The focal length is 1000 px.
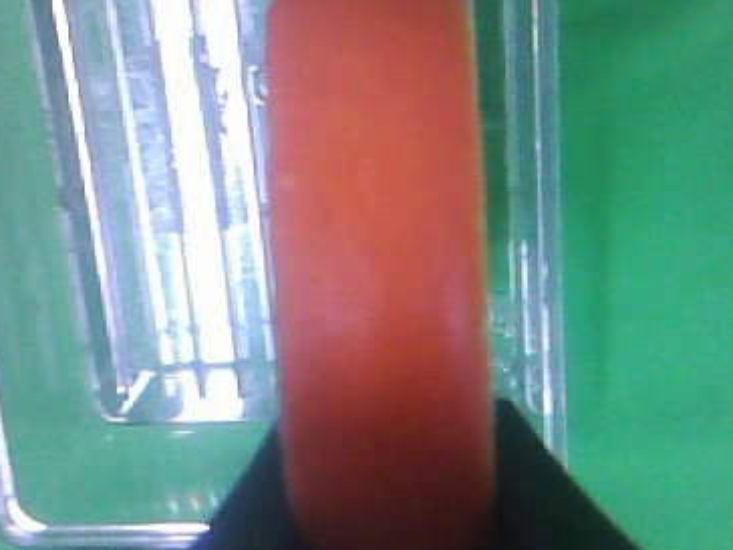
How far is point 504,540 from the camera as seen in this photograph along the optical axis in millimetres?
91

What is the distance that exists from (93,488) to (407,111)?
0.781 feet

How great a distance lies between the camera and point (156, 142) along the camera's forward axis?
25.4 cm

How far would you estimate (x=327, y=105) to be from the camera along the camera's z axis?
0.266ft

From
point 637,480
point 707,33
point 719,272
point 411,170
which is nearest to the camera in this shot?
point 411,170

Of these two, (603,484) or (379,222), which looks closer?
(379,222)

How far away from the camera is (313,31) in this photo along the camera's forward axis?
81mm

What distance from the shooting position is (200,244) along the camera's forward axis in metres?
0.26

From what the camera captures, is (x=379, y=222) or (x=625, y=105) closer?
(x=379, y=222)

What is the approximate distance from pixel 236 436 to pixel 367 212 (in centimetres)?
21.0

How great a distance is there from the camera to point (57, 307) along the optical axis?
27.4cm

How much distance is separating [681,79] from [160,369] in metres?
0.15

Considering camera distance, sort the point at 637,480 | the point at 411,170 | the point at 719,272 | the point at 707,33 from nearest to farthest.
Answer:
the point at 411,170 → the point at 707,33 → the point at 719,272 → the point at 637,480

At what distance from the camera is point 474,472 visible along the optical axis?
8.9 cm

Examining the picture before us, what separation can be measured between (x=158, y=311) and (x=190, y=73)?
0.07m

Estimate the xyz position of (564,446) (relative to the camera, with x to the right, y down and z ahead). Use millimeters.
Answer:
(53, 46, 273)

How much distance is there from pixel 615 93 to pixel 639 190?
0.083 feet

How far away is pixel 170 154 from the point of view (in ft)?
0.84

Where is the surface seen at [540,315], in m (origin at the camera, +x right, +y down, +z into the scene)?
(0.045, 0.010, 0.259)

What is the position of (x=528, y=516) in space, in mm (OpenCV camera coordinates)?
(14, 22, 91)

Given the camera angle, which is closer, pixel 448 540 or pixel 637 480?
pixel 448 540

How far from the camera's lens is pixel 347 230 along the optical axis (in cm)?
8.2

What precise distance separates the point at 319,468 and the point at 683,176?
0.18 meters
